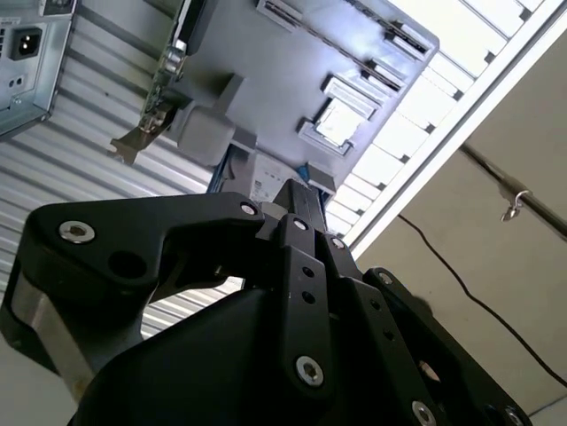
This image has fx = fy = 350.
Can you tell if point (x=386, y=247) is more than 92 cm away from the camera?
Yes.
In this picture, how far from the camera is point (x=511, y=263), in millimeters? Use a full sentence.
From the lens, point (x=511, y=263) is about 1491 mm away.
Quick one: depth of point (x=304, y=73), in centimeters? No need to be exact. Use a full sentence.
Along the camera's viewing axis, point (x=304, y=73) is 32 cm out.
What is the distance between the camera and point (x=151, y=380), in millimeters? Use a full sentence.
From where the picture was taken, point (x=151, y=380) is about 55 mm away.
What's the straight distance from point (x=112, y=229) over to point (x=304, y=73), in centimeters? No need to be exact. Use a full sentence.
Measured in 3D, the distance from point (x=112, y=229) to point (x=304, y=73) is 29 cm.
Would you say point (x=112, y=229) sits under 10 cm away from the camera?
Yes.
